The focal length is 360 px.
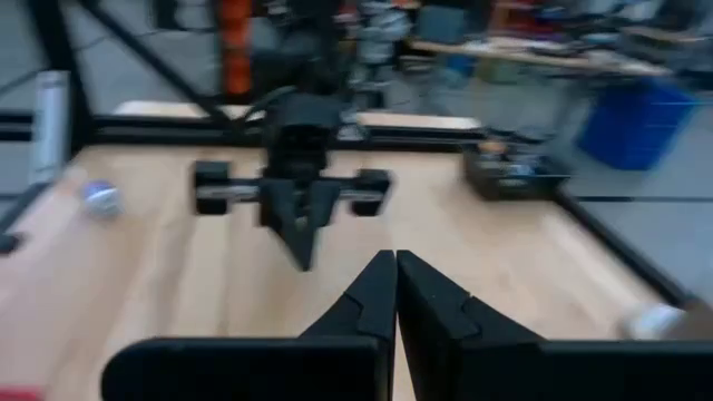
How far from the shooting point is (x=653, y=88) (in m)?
2.66

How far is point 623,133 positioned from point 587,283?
9.823ft

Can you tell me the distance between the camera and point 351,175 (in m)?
0.57

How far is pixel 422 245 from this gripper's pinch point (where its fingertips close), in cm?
35.2

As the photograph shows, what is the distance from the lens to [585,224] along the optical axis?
1.735 ft

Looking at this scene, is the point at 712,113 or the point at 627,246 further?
the point at 712,113

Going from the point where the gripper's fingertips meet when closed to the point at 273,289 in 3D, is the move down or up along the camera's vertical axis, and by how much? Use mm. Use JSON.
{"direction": "down", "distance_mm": 69}

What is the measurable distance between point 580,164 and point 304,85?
3.18 meters

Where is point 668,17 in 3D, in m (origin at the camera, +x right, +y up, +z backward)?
(3.495, 2.083, -4.003)

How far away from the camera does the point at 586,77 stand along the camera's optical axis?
2.59 meters

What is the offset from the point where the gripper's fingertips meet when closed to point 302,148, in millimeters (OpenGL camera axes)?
(-61, 68, -220)

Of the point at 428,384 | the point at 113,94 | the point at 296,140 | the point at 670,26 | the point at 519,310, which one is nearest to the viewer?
the point at 428,384

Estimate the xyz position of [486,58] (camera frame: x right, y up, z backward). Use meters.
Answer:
(0.775, 0.871, -2.163)

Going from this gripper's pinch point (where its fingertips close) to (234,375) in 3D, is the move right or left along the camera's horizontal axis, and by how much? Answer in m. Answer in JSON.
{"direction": "left", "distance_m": 0.023}

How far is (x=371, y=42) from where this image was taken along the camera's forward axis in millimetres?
2058

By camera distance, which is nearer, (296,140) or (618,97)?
(296,140)

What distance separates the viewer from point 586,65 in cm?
233.3

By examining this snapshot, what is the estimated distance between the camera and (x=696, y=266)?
1.94 metres

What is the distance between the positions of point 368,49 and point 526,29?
3124 mm

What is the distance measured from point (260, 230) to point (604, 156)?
3326 millimetres

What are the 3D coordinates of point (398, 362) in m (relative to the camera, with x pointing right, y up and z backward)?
(0.035, -0.140, -0.314)

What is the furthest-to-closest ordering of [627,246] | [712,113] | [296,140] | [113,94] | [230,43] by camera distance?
[712,113]
[113,94]
[230,43]
[627,246]
[296,140]

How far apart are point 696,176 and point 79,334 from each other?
13.347ft

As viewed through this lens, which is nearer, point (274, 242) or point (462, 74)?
point (274, 242)

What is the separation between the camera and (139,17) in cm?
425.0

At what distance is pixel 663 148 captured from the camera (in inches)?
110.21

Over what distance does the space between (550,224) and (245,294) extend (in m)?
0.44
